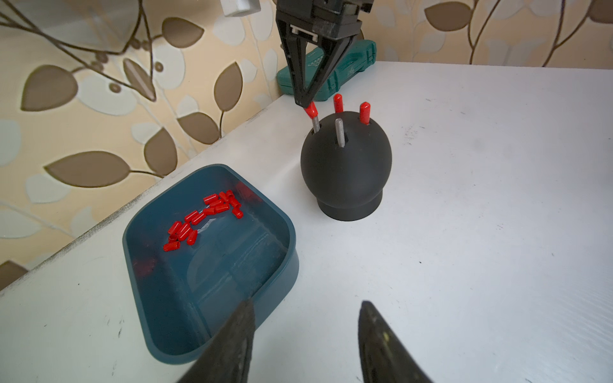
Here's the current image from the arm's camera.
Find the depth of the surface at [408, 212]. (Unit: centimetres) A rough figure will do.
I'd estimate 28 cm.
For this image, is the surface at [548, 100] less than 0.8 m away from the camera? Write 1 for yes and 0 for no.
1
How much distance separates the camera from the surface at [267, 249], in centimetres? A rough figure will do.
Roughly 30 cm.
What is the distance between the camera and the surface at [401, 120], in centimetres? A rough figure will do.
Estimated at 42 cm.
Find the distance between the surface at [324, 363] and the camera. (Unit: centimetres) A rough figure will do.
I'd estimate 20 cm.
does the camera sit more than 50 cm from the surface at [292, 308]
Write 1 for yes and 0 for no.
0
